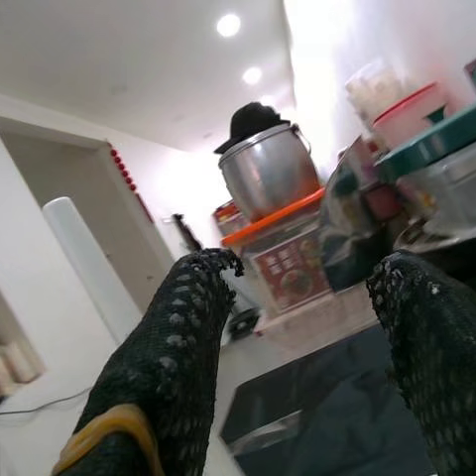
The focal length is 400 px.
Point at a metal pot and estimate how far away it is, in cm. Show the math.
Pixel: (269, 173)
Opposite edges: (229, 191), (310, 151)
Size in the image = √((310 - 229)² + (191 - 151)²) = 90 px
Actual size ≈ 27.3 cm
Depth = focal length · actual size / size in the image = 400 · 27.3 / 90 = 121.3 cm
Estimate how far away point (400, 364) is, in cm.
8.3
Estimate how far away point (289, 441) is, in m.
0.557
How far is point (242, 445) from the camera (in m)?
0.607
